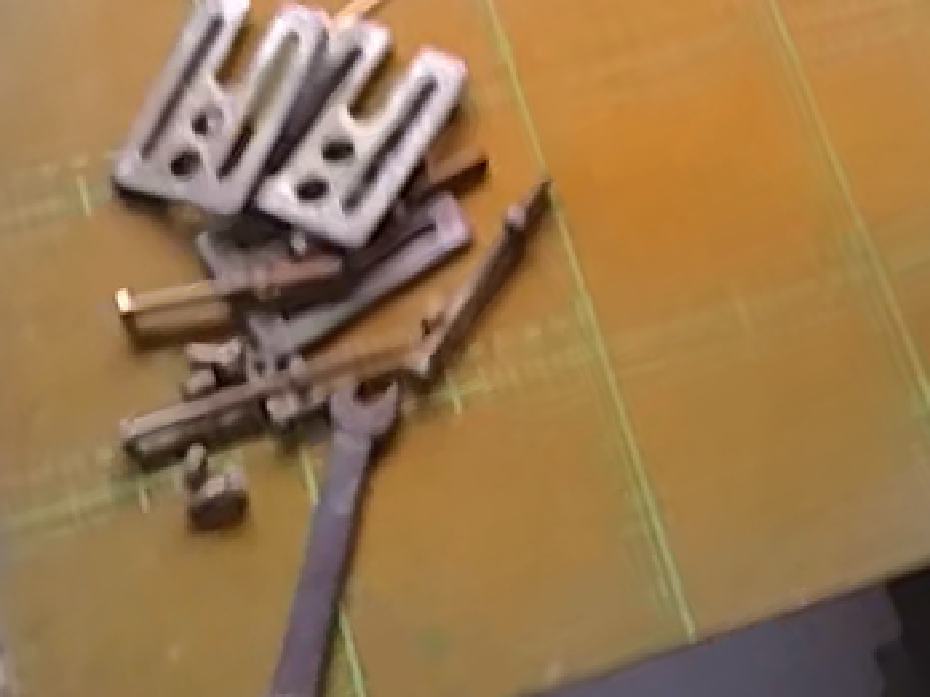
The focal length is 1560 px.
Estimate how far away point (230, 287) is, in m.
0.519
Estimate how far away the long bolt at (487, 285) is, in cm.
53.5
